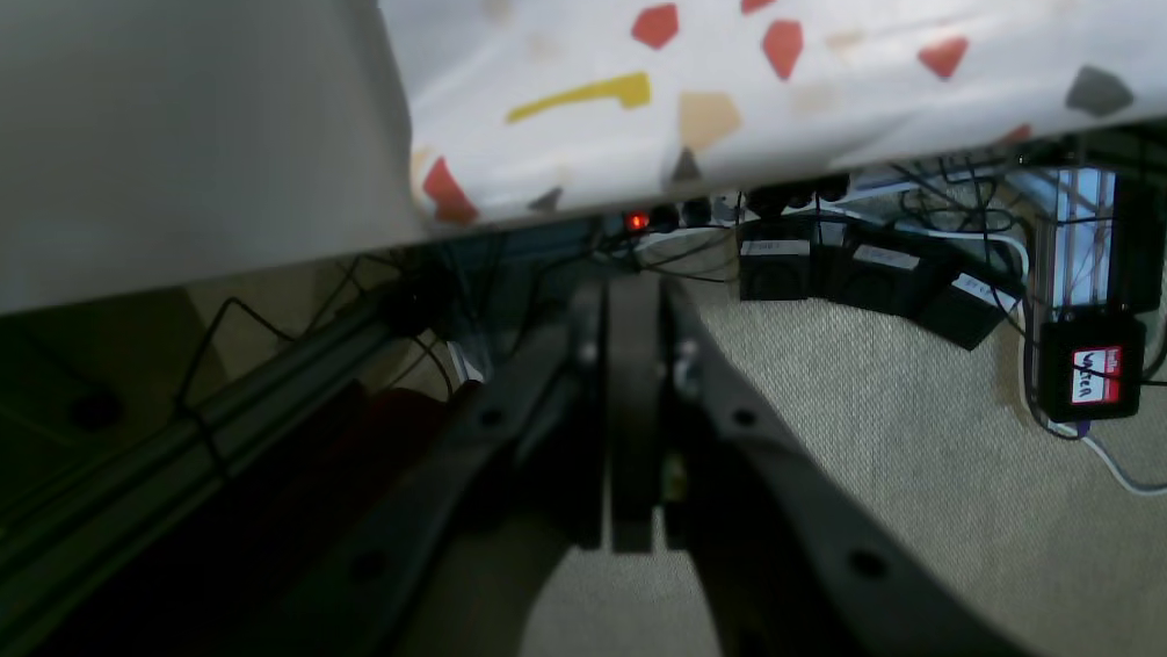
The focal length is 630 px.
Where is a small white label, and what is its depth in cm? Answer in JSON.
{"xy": [872, 254], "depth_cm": 80.3}
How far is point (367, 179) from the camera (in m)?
0.153
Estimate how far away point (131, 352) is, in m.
1.001
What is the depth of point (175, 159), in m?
0.161
